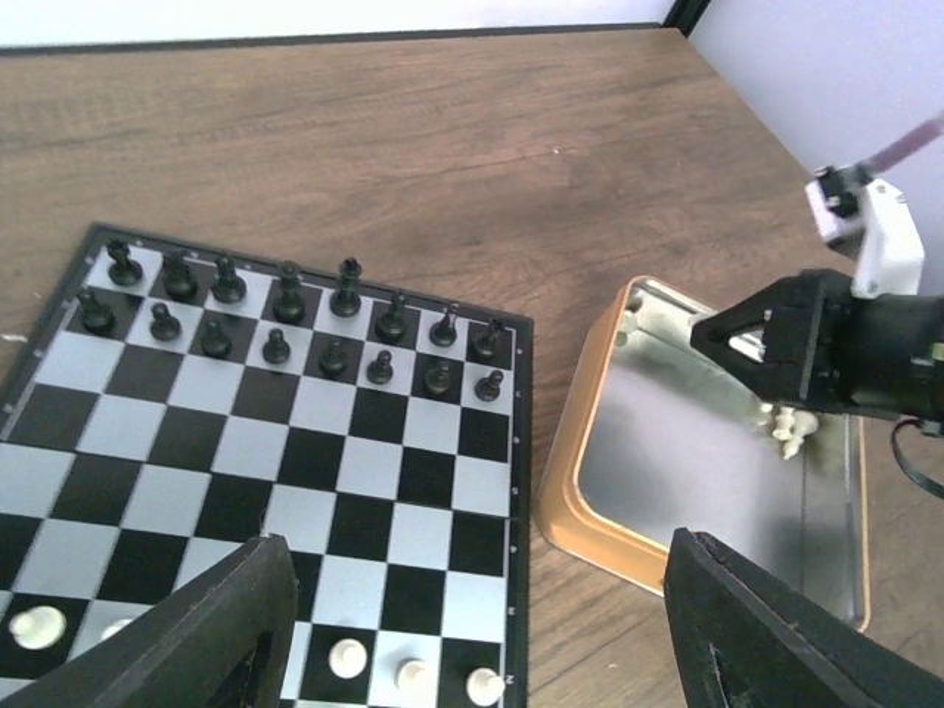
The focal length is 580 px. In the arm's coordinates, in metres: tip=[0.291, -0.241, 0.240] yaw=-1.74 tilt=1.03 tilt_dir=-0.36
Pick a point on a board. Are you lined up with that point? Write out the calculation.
Board: pixel (152, 453)
Spot straight below the gripper: (354, 667)
Error right in the picture ≈ -0.109 m
Error up in the picture ≈ 0.094 m
Picture right, in the arm's axes = (cos(yaw), sin(yaw)) = (cos(-1.74), sin(-1.74)) = (-0.168, -0.986)
Picture up, in the arm's axes = (-sin(yaw), cos(yaw)) = (0.986, -0.168)
Move = error right × picture right + error up × picture up = -0.109 × (-0.168, -0.986) + 0.094 × (0.986, -0.168) = (0.111, 0.092) m
Goal = tip + move = (0.291, -0.241) + (0.111, 0.092) = (0.402, -0.149) m
Length of the move = √(0.111² + 0.092²) = 0.144 m
Lined up (within 0.02 m)? 0.144 ≥ 0.02, so no
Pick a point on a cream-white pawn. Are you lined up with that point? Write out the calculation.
Cream-white pawn: pixel (37, 627)
Spot straight below the gripper: (354, 667)
Error right in the picture ≈ -0.130 m
Error up in the picture ≈ 0.013 m
Picture right, in the arm's axes = (cos(yaw), sin(yaw)) = (cos(-1.74), sin(-1.74)) = (-0.168, -0.986)
Picture up, in the arm's axes = (-sin(yaw), cos(yaw)) = (0.986, -0.168)
Move = error right × picture right + error up × picture up = -0.130 × (-0.168, -0.986) + 0.013 × (0.986, -0.168) = (0.035, 0.126) m
Goal = tip + move = (0.291, -0.241) + (0.035, 0.126) = (0.326, -0.115) m
Length of the move = √(0.035² + 0.126²) = 0.131 m
Lined up (within 0.02 m)? 0.131 ≥ 0.02, so no
